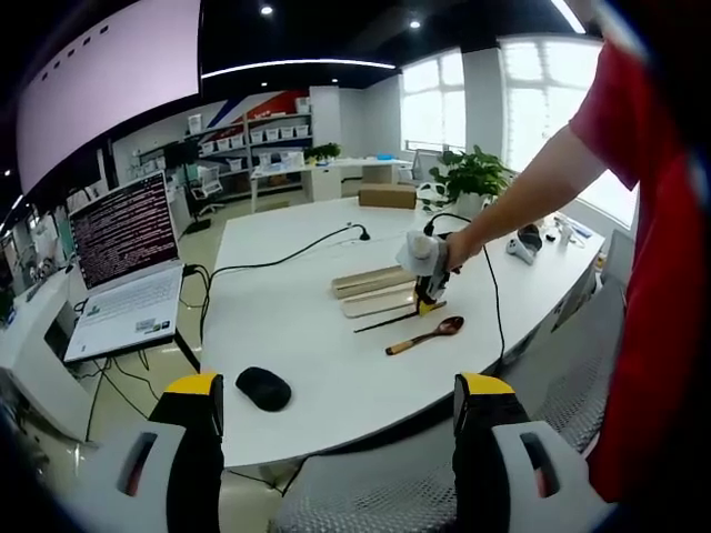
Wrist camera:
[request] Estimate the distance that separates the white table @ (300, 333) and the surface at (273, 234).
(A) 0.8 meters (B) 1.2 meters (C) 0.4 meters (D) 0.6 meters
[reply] D
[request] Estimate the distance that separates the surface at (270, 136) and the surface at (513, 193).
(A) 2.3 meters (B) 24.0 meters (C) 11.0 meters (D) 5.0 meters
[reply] D
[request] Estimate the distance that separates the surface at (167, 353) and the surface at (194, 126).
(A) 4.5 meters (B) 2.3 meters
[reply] A
